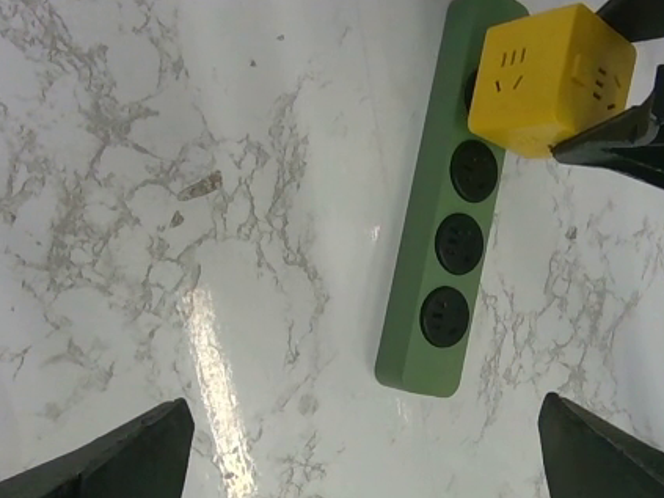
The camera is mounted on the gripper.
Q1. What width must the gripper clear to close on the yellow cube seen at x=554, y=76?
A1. 8.0 centimeters

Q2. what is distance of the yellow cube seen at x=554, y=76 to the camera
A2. 29.8 centimeters

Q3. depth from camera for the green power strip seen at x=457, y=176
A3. 36.3 centimeters

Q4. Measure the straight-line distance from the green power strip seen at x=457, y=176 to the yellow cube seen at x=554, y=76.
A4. 8.2 centimeters

